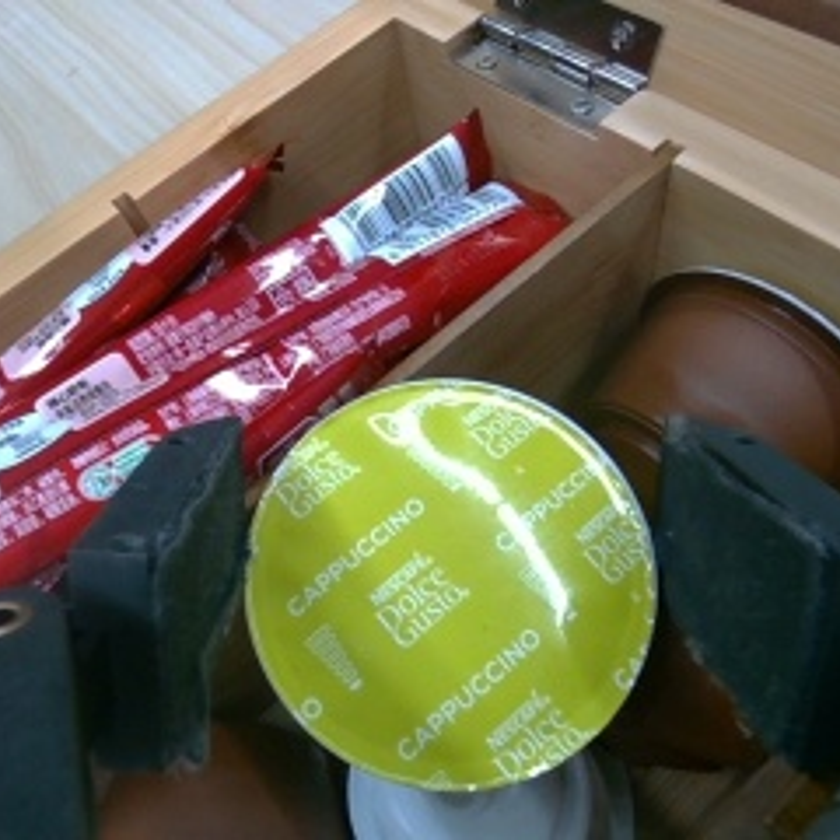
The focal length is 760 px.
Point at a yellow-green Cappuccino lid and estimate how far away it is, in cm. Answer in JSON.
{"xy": [453, 582], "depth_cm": 8.9}
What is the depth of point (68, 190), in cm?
27.0
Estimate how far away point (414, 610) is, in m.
0.08
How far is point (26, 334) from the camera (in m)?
0.14
